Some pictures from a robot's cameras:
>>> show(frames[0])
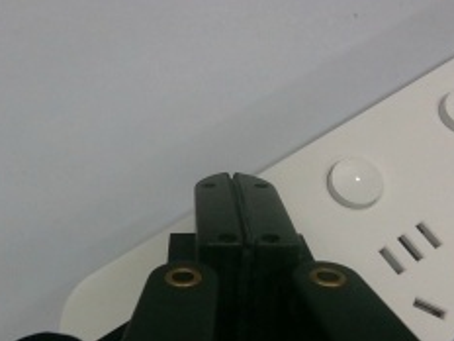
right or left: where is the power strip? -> right
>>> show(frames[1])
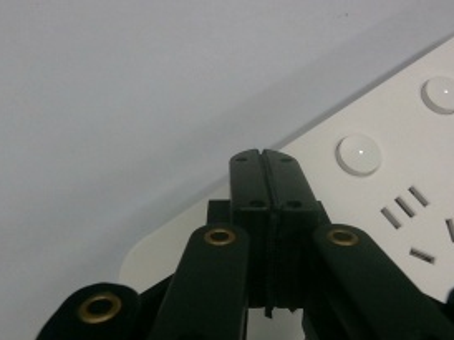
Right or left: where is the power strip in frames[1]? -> right
